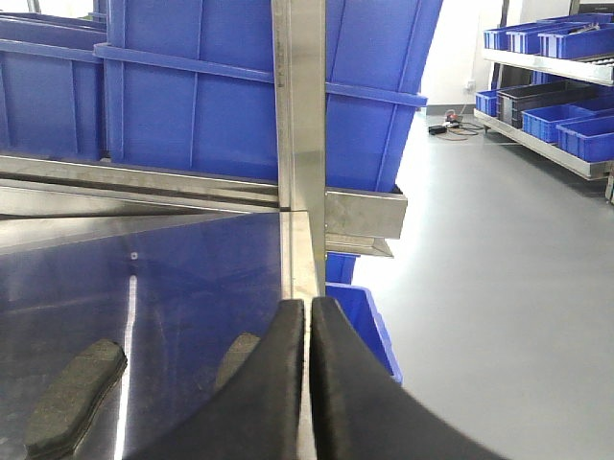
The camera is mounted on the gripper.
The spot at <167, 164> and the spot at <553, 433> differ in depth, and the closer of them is the spot at <167, 164>.
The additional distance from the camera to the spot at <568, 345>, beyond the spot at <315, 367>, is 159.7 centimeters.
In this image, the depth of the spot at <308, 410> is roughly 31.6 centimeters.
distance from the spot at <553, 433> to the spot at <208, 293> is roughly 130.5 centimeters
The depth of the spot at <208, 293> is 45.5 centimeters.
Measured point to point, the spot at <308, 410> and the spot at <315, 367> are 23.5 centimeters apart.
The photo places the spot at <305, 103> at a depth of 59.9 centimeters.
